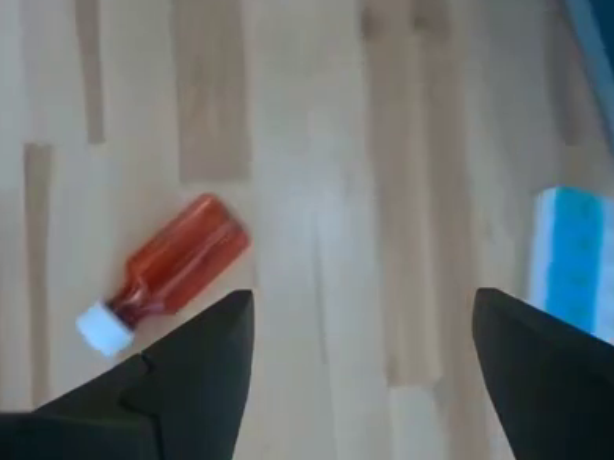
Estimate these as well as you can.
Q: how far left-right is the bottle at <165, 275> relative to the hand
Measure in centimeters.
A: 9.6 to the left
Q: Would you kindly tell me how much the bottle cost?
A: Sorry, the photo can't show that.
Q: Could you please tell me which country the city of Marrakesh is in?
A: Marrakesh is in Morocco.
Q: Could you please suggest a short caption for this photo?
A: Gripper above a wooden surface
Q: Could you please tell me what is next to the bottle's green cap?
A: The cap is actually white.
